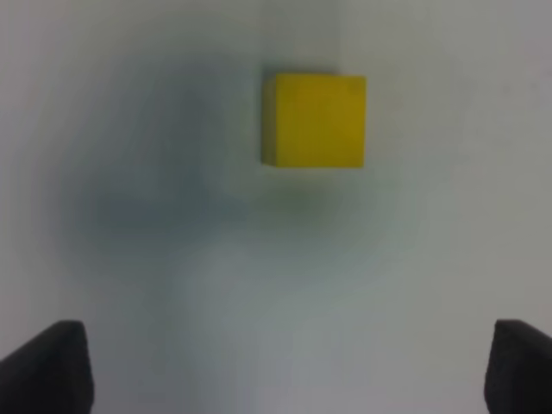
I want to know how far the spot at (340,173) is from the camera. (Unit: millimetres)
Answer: roughly 267 millimetres
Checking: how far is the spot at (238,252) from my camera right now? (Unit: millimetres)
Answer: roughly 263 millimetres
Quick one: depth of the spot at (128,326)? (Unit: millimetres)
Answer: roughly 259 millimetres
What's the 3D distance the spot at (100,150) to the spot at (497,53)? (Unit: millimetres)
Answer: roughly 205 millimetres
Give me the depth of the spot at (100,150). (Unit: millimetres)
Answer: roughly 248 millimetres
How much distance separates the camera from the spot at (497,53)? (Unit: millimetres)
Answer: roughly 273 millimetres
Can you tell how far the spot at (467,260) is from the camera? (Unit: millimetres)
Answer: roughly 282 millimetres
